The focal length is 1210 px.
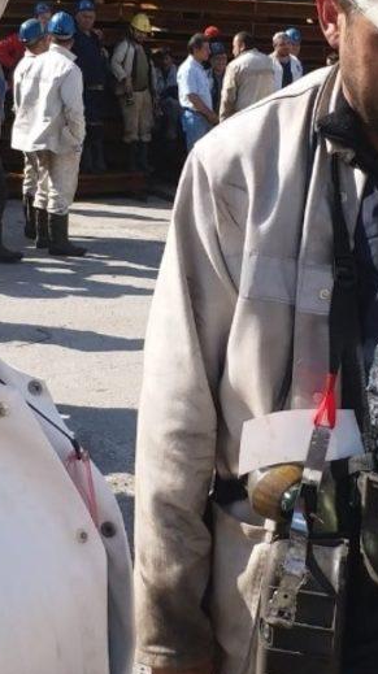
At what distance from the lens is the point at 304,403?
206cm

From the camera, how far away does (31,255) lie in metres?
11.0

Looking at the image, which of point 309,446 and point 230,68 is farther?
point 230,68

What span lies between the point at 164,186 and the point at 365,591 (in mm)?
14688

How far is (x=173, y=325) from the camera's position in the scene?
220 centimetres

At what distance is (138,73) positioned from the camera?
15.2 m

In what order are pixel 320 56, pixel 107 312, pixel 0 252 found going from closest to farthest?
1. pixel 107 312
2. pixel 0 252
3. pixel 320 56

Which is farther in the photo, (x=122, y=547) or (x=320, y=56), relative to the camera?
(x=320, y=56)

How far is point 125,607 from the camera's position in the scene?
162cm

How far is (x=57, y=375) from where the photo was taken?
711 centimetres

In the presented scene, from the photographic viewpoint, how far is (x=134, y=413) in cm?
645

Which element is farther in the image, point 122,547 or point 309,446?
point 309,446

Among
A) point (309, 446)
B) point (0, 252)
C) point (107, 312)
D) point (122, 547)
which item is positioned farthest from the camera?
point (0, 252)

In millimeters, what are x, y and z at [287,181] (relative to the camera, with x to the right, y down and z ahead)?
(172, -271, 2104)

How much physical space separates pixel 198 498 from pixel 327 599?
1.23 ft

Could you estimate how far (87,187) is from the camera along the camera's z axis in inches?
590

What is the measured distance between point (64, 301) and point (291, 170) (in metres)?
7.07

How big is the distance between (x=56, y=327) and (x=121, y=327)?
17.7 inches

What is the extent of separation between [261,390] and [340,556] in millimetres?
332

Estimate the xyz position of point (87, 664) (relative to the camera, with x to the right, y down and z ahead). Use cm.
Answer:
(-12, 38, 142)

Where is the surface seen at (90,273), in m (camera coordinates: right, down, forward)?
(-0.84, -0.54, 10.27)

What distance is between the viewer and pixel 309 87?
2201mm

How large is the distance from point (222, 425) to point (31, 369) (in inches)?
200
